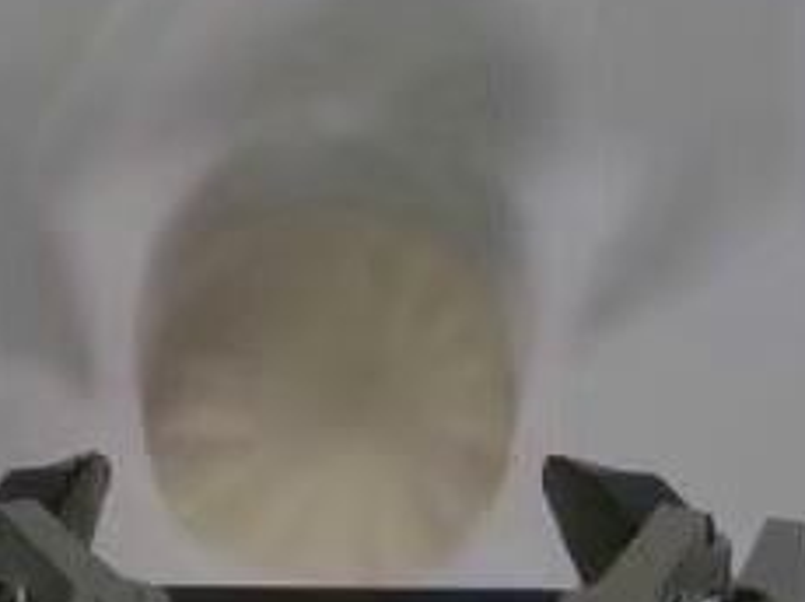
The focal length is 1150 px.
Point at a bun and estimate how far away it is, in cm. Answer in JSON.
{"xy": [327, 362], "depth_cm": 25.0}
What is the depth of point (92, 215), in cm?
24.5
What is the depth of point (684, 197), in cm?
26.2
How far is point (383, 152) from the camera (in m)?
0.26
